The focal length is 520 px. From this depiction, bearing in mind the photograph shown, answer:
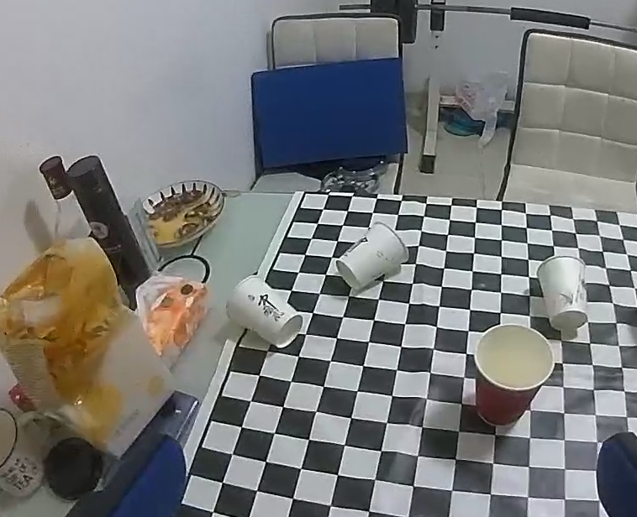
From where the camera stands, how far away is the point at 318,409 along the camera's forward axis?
0.639 metres

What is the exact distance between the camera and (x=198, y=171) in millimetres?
1234

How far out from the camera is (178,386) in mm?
691

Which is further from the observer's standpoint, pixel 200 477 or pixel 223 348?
pixel 223 348

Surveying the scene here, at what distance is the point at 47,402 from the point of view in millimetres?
534

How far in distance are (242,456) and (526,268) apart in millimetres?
512

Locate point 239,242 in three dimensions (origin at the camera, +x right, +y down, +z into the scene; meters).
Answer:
(-0.138, -0.029, 0.900)

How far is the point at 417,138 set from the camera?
2476 mm

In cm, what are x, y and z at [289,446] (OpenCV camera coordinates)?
(-3.9, 22.9, 60.5)

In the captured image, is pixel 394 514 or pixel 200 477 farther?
pixel 200 477

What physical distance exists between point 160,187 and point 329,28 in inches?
31.29

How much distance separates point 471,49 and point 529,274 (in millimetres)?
1956

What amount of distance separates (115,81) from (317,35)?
835 millimetres

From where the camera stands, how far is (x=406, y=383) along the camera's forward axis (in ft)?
2.134

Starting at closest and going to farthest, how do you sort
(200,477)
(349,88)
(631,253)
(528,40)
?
(200,477), (631,253), (528,40), (349,88)

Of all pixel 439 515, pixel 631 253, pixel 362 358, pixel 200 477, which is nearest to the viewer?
pixel 439 515

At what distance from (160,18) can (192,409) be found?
2.559ft

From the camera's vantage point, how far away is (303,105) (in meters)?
1.504

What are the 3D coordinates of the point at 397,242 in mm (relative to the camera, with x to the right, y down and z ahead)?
(116, -23, 762)

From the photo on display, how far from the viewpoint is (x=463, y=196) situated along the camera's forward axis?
2.088 m

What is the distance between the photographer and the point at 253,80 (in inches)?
58.14

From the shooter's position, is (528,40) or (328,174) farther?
(328,174)

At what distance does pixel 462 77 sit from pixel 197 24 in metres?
1.716
